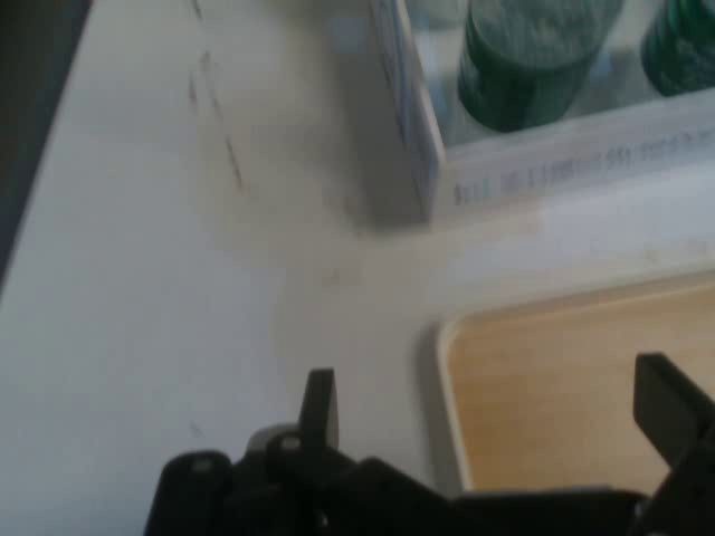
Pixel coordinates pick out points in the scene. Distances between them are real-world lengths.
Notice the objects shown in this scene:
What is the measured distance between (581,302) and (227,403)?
185 mm

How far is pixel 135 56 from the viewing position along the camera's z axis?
0.408m

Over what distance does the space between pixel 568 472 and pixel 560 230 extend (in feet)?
0.400

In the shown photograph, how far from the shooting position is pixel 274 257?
36.1cm

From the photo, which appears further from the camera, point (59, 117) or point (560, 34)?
point (59, 117)

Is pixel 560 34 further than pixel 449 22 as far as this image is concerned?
No

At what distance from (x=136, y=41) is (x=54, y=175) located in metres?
0.097

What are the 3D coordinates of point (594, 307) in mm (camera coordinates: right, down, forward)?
(118, 20, 338)

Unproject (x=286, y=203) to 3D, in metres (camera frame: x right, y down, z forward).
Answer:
(-0.039, -0.035, 0.370)

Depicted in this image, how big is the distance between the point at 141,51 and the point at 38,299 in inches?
6.26

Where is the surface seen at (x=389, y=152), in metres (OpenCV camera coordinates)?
(0.017, -0.064, 0.376)

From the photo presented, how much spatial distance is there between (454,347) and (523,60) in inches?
5.63

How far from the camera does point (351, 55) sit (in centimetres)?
39.8

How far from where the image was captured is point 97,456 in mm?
337

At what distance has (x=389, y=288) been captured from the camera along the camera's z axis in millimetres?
352

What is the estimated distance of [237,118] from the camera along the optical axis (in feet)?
1.276

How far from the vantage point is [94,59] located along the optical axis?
40.8 centimetres

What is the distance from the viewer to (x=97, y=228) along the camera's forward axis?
37.5 cm

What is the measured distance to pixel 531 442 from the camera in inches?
12.62

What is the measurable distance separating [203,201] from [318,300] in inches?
3.44
